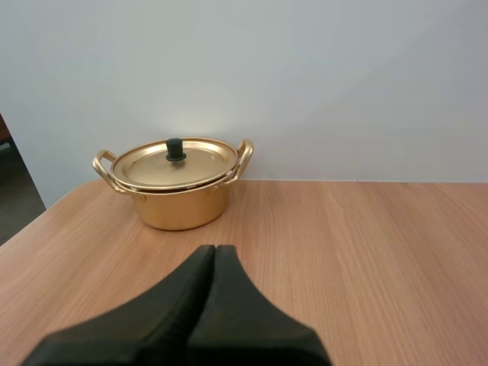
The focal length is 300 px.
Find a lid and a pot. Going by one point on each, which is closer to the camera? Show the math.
Lid: pixel (173, 163), depth ≈ 39.0 cm
Pot: pixel (177, 179), depth ≈ 35.1 cm
Compare the depths: 35.1 < 39.0
Closer: pot
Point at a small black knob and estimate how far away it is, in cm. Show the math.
Location: (173, 144)
Opposite edges: (175, 138), (176, 160)
Size in the image = √((176 - 175)² + (160 - 138)²) = 22 px
Real size ≈ 2.9 cm
Depth = focal length · real size / size in the image = 300 · 2.9 / 22 = 39.5 cm
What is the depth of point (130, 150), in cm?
41.9
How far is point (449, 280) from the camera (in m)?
0.293
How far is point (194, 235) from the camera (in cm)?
37.4
